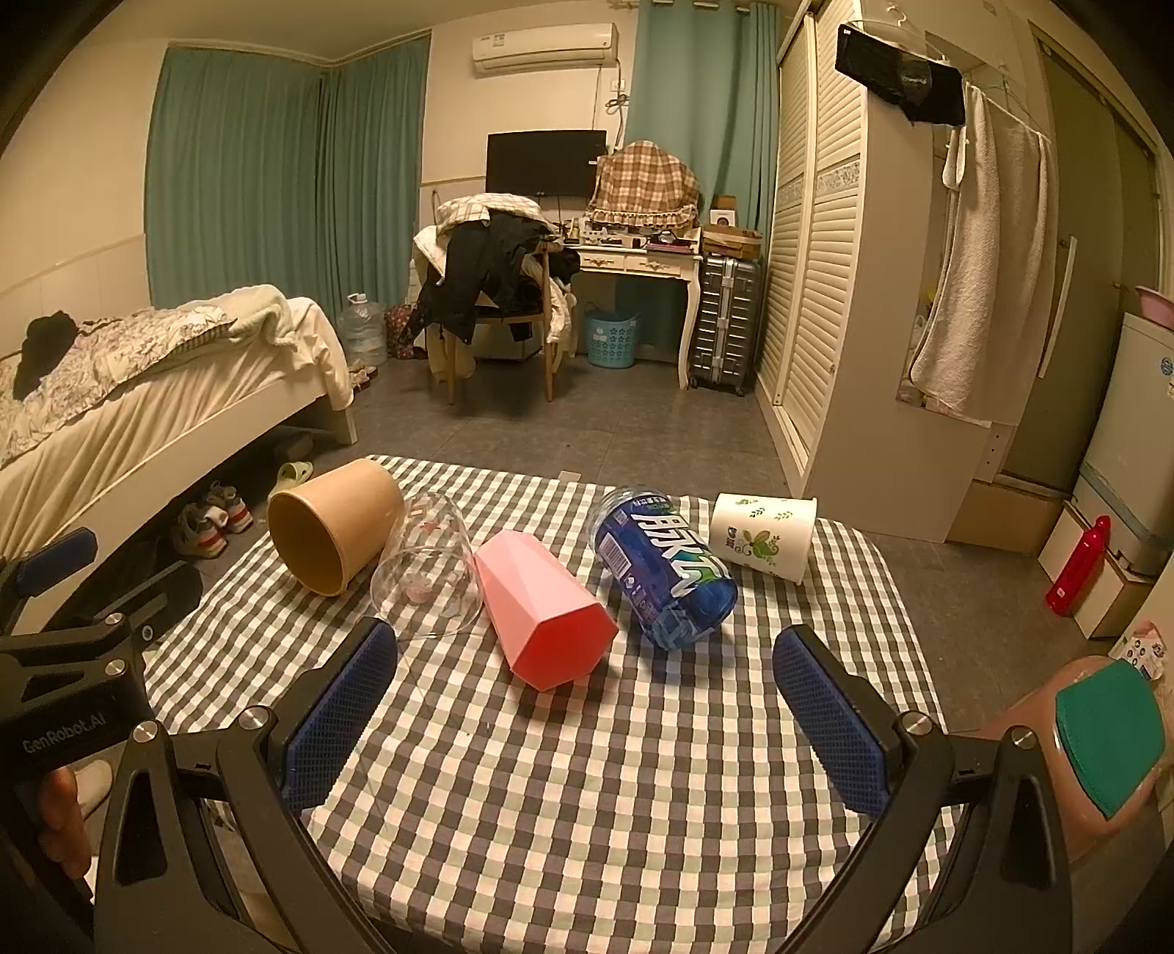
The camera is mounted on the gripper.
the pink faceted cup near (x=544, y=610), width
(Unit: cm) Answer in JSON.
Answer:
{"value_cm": 5.8}
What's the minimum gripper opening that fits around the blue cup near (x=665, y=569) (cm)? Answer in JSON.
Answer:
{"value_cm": 6.0}
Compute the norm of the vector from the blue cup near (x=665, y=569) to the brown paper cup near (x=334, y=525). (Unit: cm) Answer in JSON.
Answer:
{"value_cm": 21.7}
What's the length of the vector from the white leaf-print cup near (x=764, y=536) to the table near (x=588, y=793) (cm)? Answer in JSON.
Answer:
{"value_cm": 22.1}
